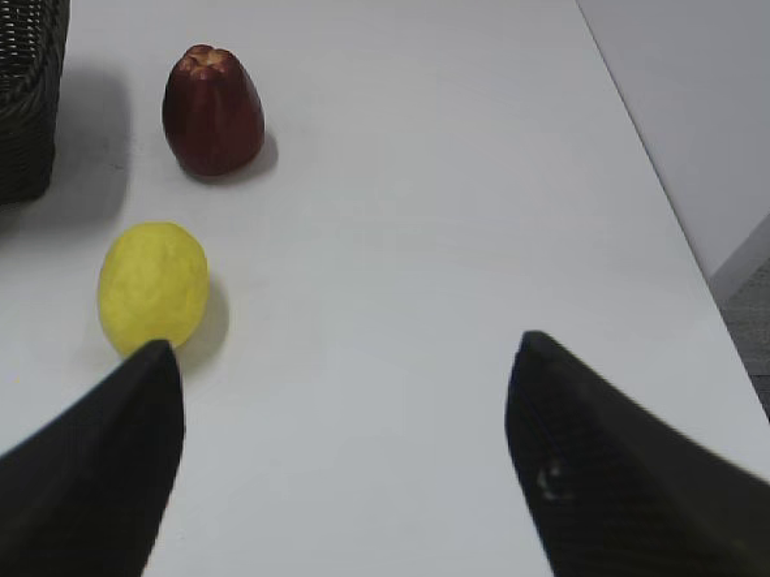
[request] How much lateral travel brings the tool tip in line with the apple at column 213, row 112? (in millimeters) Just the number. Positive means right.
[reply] -83
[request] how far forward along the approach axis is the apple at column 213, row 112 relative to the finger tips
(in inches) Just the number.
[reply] 12.7
